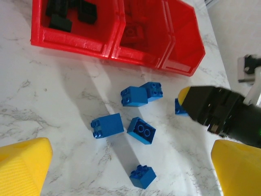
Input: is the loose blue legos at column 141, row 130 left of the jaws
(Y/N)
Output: N.
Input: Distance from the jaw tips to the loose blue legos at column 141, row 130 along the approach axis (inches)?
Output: 6.3 inches.
